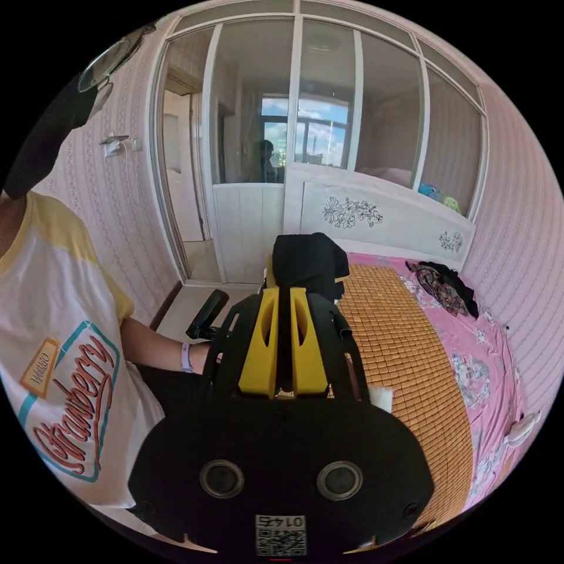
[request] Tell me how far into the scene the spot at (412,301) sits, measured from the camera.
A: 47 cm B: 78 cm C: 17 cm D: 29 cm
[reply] B: 78 cm
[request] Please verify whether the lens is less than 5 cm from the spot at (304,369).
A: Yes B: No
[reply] B: No
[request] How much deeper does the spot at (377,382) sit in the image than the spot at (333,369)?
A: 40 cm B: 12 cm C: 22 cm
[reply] A: 40 cm
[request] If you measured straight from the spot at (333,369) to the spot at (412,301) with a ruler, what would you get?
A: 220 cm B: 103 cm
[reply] B: 103 cm
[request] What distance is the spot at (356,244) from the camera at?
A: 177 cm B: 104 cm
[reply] B: 104 cm
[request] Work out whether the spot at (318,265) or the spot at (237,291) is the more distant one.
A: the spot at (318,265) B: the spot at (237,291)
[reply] B: the spot at (237,291)
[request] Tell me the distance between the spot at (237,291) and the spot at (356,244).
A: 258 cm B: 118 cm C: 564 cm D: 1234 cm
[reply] B: 118 cm
